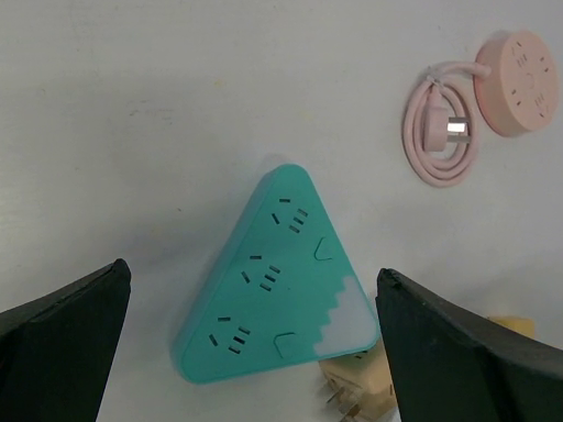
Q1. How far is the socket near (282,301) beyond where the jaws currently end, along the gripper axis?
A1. The socket near (282,301) is 5.3 centimetres ahead.

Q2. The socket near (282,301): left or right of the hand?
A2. From what I can see, right.

